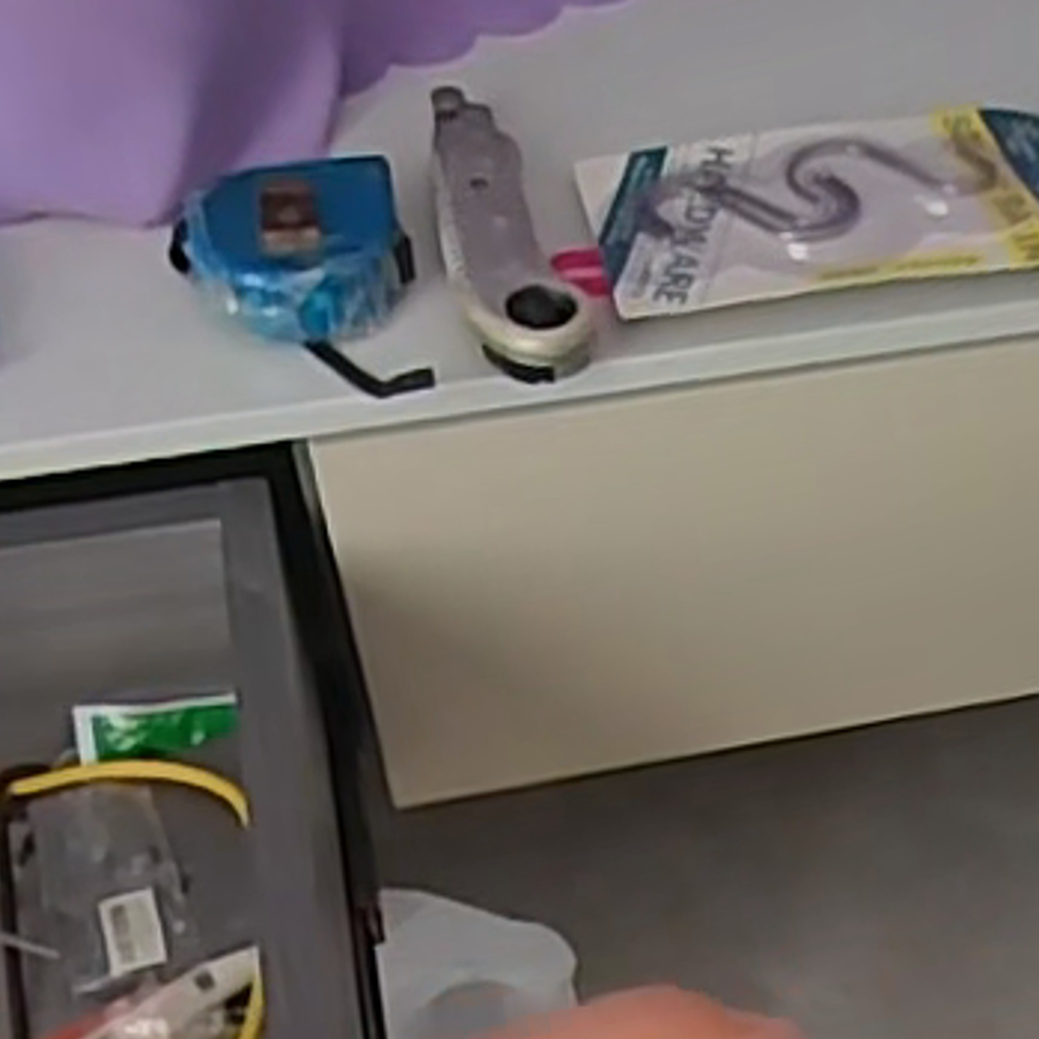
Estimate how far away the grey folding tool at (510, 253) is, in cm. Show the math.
Edge pixels: (435, 89), (568, 376)
Real size across the view ≈ 10.7 cm
Size in the image = √((568 − 435)² + (376 − 89)²) = 316 px
Focal length ≈ 1660 px
Distance from the camera = focal length × real size / size in the image = 1660 × 10.7 / 316 = 56.2 cm
